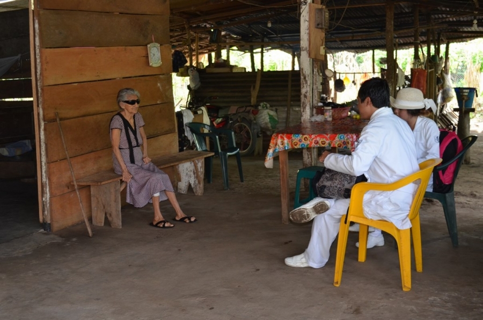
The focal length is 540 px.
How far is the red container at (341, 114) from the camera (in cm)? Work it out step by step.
Edge pixels: (332, 114), (349, 112)
Actual size ≈ 20.0 cm
Size in pixels = √((349 − 332)² + (114 − 112)²) = 17 px
Depth = focal length × actual size / size in pixels = 540 × 20.0 / 17 = 635.3 cm
